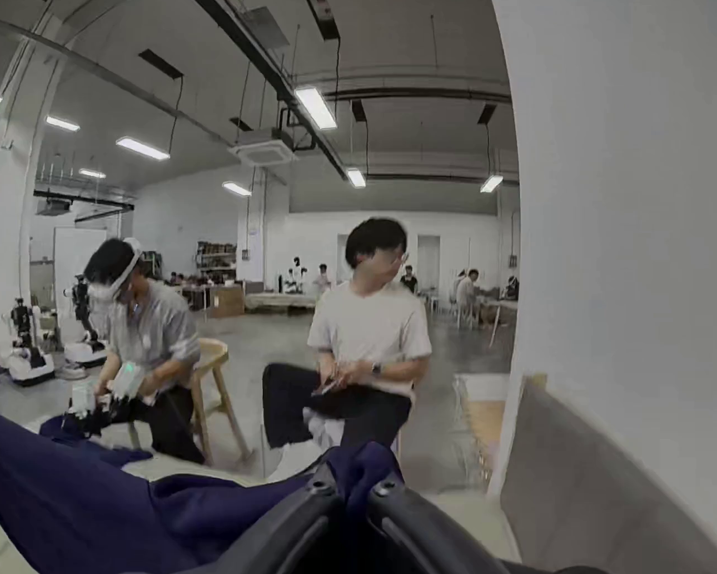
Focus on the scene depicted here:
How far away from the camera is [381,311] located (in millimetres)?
1171

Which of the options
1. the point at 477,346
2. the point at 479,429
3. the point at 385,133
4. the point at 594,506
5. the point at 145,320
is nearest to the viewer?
the point at 594,506

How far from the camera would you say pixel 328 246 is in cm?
883.1

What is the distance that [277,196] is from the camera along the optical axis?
29.395 feet

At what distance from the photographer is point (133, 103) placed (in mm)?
5308

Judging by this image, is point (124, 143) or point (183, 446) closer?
point (183, 446)

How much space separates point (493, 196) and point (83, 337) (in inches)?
377.01

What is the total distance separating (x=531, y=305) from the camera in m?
1.007

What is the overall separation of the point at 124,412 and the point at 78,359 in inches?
115.59

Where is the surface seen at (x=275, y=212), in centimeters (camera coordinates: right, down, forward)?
(-241.6, -222.9, 898.0)

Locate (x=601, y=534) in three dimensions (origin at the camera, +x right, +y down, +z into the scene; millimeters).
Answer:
(365, 347, 270)

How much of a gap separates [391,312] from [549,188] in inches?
27.65

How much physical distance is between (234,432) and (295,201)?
26.604 feet

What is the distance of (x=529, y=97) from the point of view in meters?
0.922

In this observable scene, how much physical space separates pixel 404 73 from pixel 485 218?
4.499m

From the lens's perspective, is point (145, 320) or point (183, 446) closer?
point (183, 446)

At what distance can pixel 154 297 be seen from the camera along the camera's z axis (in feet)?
3.758

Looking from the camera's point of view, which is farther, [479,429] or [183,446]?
[479,429]

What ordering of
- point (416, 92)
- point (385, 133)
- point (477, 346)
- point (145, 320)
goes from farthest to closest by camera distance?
point (385, 133), point (477, 346), point (416, 92), point (145, 320)

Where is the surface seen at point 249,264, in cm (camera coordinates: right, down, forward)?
(-323.7, -72.2, 912.7)

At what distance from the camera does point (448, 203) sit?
844.5cm

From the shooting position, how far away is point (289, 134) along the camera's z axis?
5637 mm

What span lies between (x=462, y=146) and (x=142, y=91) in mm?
8333
